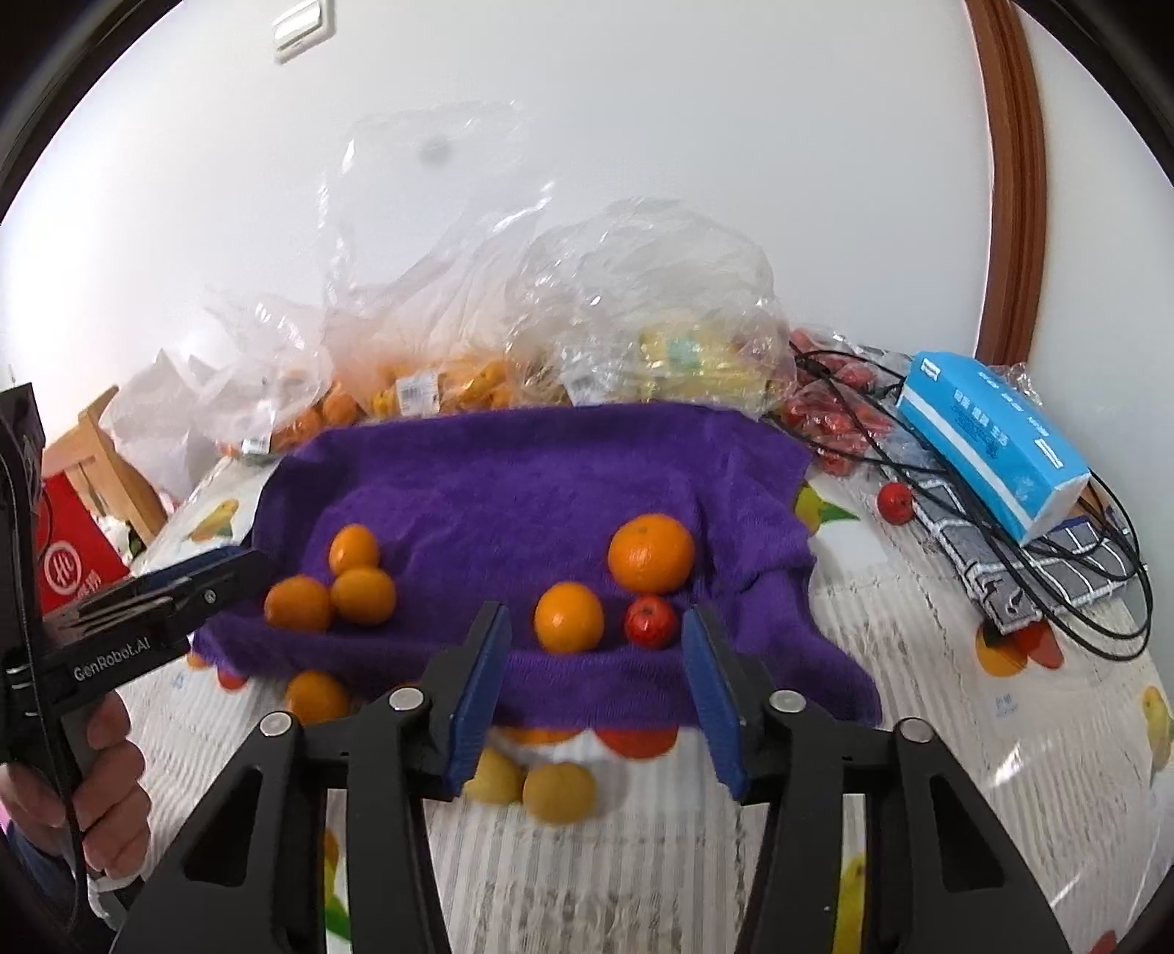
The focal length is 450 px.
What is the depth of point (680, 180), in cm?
35.8
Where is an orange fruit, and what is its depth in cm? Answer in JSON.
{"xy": [650, 555], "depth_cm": 21.0}
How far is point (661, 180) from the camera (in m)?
0.36
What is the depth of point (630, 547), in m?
0.21
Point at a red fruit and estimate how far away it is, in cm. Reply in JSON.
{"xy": [650, 621], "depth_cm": 19.3}
